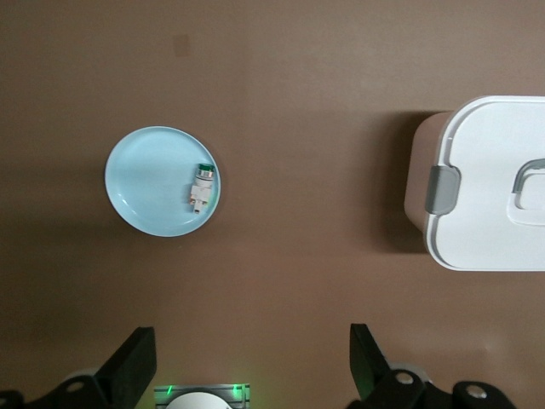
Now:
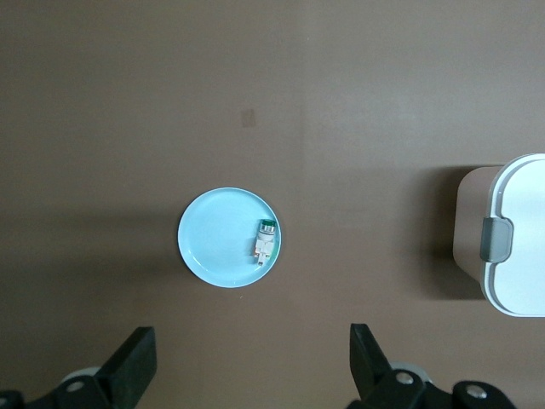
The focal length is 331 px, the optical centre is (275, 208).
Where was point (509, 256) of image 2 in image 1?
[454, 207]
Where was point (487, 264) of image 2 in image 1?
[431, 216]
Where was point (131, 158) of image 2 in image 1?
[45, 88]
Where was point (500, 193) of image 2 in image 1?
[450, 139]
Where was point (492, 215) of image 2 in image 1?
[440, 163]
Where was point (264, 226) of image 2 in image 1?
[201, 170]
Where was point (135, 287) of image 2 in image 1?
[63, 235]
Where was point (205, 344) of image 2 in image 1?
[144, 295]
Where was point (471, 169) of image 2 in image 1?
[430, 114]
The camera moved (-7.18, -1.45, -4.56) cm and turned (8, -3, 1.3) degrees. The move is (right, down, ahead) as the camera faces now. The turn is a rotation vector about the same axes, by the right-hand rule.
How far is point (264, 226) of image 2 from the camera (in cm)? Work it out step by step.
Same point in image 1: (201, 170)
Lens distortion: small
Corrected for the turn = (201, 170) rotated by (-8, 3, -1.3) degrees = (219, 218)
Disparity in x = 219 − 264 = -45 px
Pixels from centre = 219 − 275 = -56 px
Depth = (focal length × move right − pixels from centre × move ahead) / disparity = (331 × (-7.18) − (-56) × (-4.56)) / (-45) = (-2376.58 − 255.36) / (-45) = -2631.94 / (-45) = 58.5 cm
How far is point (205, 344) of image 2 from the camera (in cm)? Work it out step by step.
Same point in image 1: (144, 295)
Lens distortion: small
Corrected for the turn = (144, 295) rotated by (-8, 3, -1.3) degrees = (160, 347)
Disparity in x = 160 − 205 = -45 px
Pixels from centre = 160 − 275 = -115 px
Depth = (focal length × move right − pixels from centre × move ahead) / disparity = (331 × (-7.18) − (-115) × (-4.56)) / (-45) = (-2376.58 − 524.4) / (-45) = -2900.98 / (-45) = 64.5 cm
